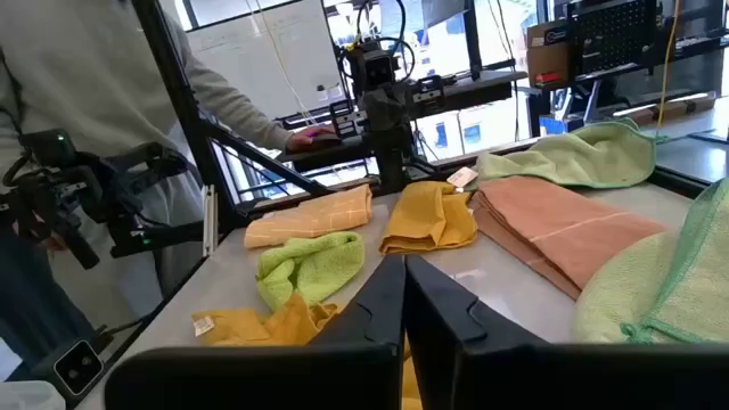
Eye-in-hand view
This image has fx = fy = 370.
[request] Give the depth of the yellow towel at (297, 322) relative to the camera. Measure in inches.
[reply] The depth of the yellow towel at (297, 322) is 13 inches.
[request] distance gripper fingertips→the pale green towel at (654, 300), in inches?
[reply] The pale green towel at (654, 300) is located 11 inches from the end effector's fingertips.
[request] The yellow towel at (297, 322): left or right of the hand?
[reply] In the photo, the yellow towel at (297, 322) is found to the left of the gripper.
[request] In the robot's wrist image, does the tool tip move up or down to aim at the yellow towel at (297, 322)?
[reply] Aiming the end effector at the yellow towel at (297, 322) requires, in the camera image, a move down.
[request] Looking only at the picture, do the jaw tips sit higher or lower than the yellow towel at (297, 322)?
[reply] The jaw tips are higher in the picture.
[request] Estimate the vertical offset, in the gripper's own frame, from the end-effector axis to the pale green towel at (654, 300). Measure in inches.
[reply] In the gripper's frame, the vertical correction needed to align with the pale green towel at (654, 300) is 4 inches down.
